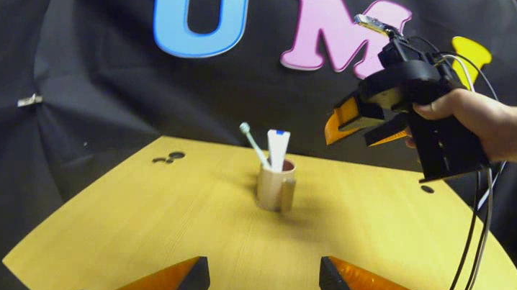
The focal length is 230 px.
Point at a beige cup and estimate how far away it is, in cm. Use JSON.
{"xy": [276, 184], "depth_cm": 47.7}
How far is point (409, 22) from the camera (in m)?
0.477
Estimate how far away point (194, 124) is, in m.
0.729
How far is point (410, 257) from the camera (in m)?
0.355
